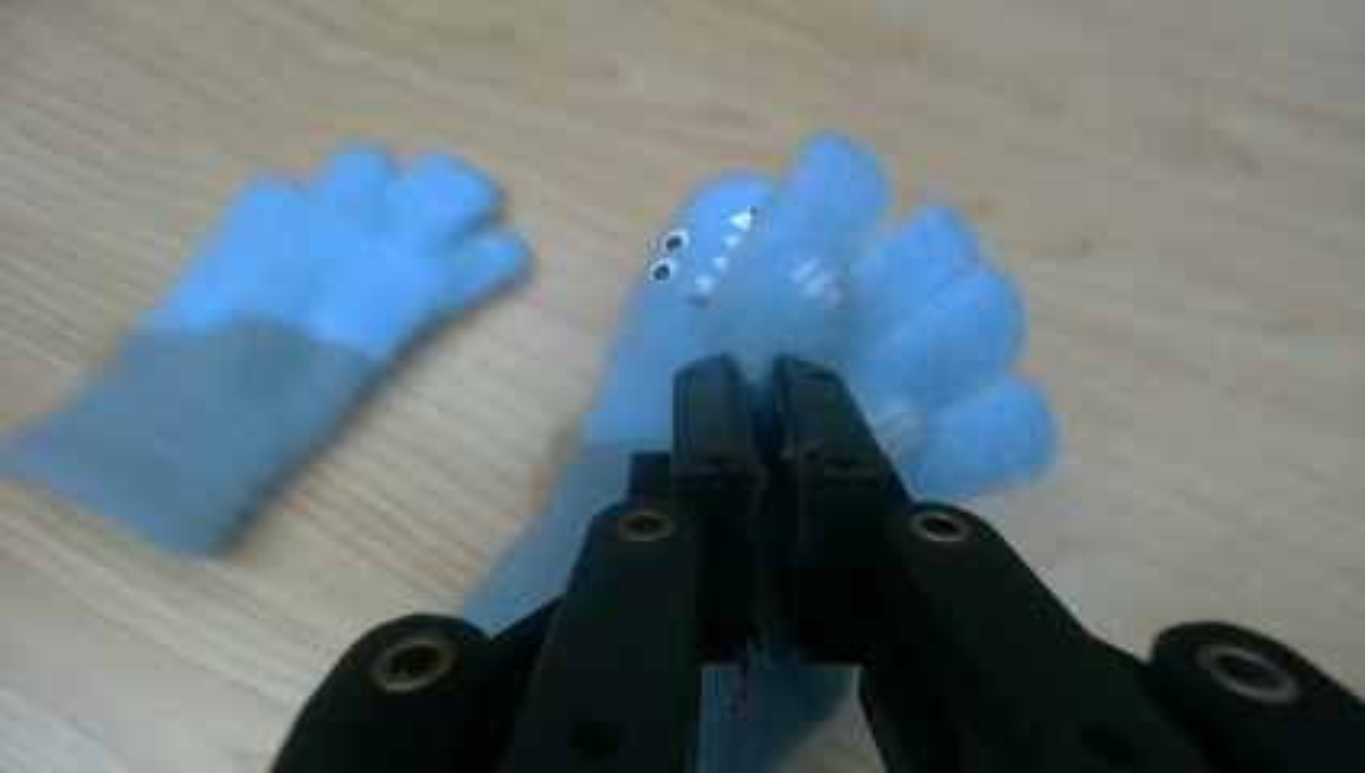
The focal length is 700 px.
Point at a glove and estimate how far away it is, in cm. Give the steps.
Position in the image: (304, 323)
Edges: (85, 502), (459, 162)
Span in pixels = sqrt((459 - 85)^2 + (502 - 162)^2) = 505 px
True span ≈ 12.8 cm
Depth = focal length * true span / span in pixels = 700 * 12.8 / 505 = 17.7 cm
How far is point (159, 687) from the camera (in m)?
0.154
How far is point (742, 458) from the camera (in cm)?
7.8
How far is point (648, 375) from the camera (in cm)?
11.3
